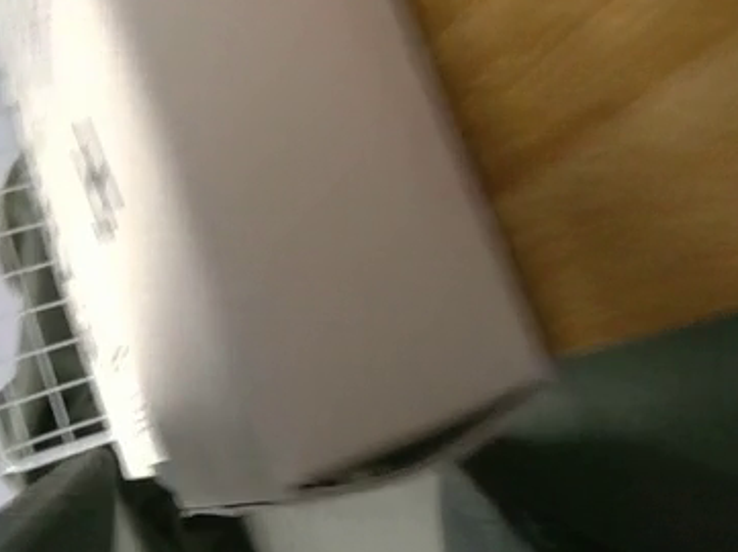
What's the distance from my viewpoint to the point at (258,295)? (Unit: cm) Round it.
8 cm

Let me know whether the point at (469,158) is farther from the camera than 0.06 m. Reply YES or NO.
YES

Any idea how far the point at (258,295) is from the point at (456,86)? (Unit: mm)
32 mm

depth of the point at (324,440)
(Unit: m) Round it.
0.08 m

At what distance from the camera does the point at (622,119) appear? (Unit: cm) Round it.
7 cm

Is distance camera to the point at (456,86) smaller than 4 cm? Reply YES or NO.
NO

